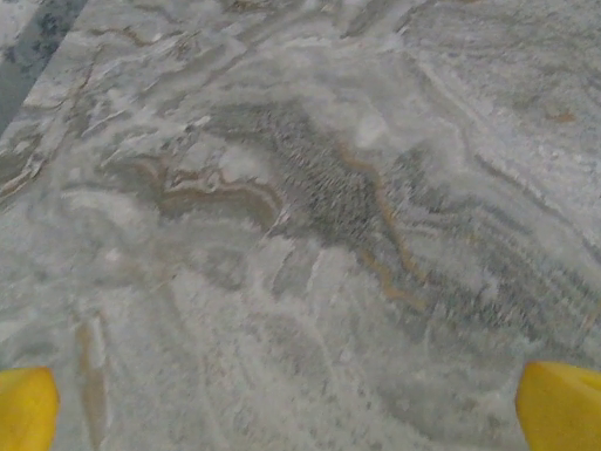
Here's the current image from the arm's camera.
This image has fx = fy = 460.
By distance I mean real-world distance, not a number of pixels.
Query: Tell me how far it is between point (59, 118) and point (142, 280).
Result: My estimate is 4.1in.
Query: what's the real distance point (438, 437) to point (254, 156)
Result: Around 4.7in, point to point.
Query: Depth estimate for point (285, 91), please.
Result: The camera is 7.8in from point (285, 91).
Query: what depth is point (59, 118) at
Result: Its depth is about 8.8in.
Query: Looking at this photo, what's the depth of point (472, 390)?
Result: Around 5.5in.
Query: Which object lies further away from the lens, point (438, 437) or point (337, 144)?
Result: Point (337, 144) is the farther one.
